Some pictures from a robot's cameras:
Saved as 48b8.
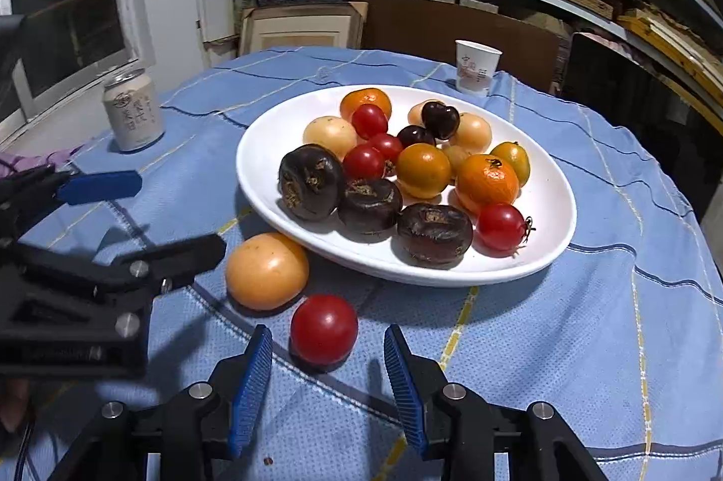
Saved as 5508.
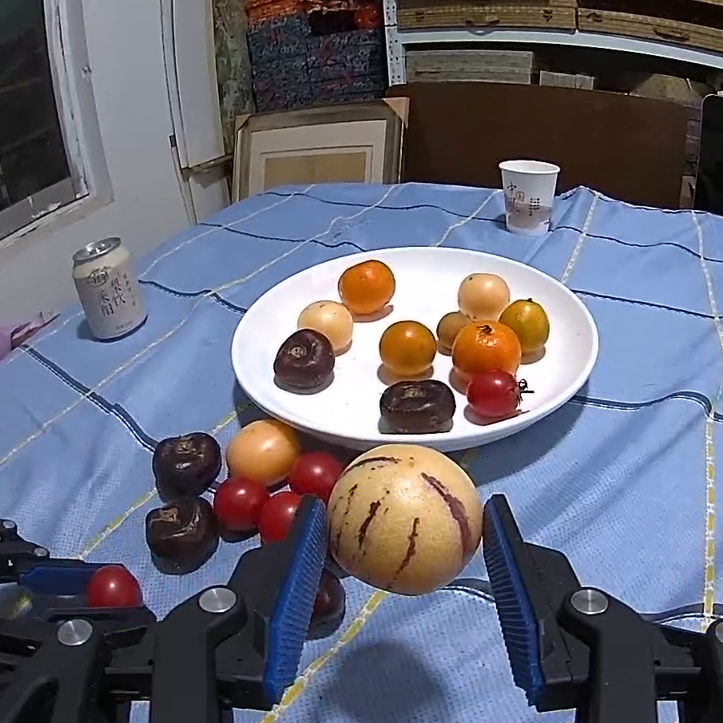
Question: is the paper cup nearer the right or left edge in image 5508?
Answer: right

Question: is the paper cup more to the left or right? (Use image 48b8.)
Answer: right

